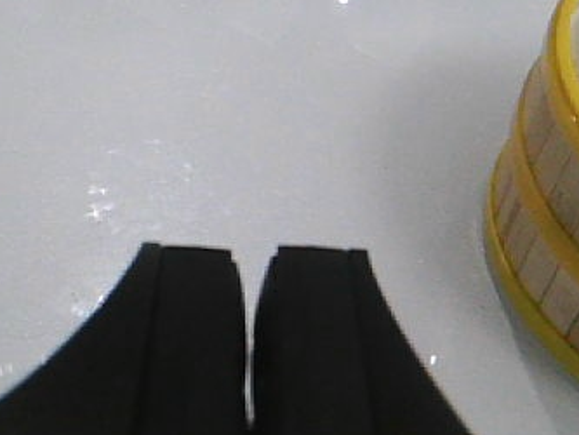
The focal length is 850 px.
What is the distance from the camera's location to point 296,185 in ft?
1.561

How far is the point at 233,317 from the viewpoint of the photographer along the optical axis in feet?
0.331

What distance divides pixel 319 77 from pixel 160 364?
1.486ft

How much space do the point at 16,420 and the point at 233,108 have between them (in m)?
0.438

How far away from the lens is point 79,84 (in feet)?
1.670

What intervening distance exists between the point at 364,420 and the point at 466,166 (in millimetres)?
423

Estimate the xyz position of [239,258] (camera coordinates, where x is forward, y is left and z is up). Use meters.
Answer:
(0.444, 0.026, -0.021)

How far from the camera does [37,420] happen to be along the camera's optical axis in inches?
3.07

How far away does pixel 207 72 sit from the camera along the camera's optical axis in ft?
1.725

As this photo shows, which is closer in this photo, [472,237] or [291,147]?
[472,237]

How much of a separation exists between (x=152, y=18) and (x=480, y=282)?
0.271m

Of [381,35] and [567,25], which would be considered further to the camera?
[381,35]

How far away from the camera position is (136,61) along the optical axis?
1.724ft

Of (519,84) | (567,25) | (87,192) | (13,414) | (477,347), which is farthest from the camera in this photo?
(519,84)

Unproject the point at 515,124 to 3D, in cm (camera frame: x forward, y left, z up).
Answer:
(42.2, -11.1, 4.6)

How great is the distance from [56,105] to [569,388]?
0.313 meters

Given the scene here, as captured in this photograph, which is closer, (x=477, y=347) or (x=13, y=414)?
(x=13, y=414)

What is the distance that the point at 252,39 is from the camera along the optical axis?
54.9 cm

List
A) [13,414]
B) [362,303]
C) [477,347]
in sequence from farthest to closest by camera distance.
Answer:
[477,347]
[362,303]
[13,414]

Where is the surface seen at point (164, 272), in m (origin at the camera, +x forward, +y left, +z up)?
(0.109, 0.016, -0.007)

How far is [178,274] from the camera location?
109 millimetres

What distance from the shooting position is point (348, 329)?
0.100m

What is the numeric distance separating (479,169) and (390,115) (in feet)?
0.203
